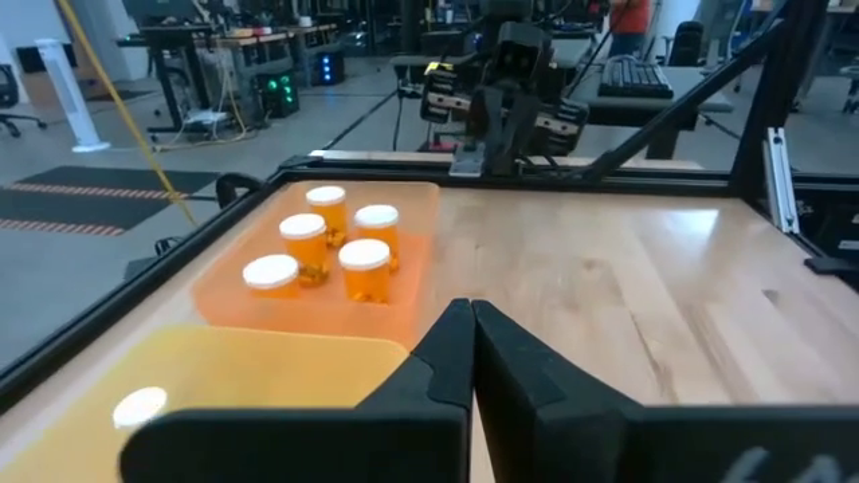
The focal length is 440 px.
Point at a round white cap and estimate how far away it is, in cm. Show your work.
Position in the image: (365, 254)
Edges: (338, 254), (389, 254)
Size in the image = 389 - 338 = 51 px
Real size: about 4.5 cm
Distance from the camera = focal length * real size / size in the image = 440 * 4.5 / 51 = 38.8 cm
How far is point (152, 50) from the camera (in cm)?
350.3
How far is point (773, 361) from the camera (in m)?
0.35
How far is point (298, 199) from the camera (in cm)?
51.9
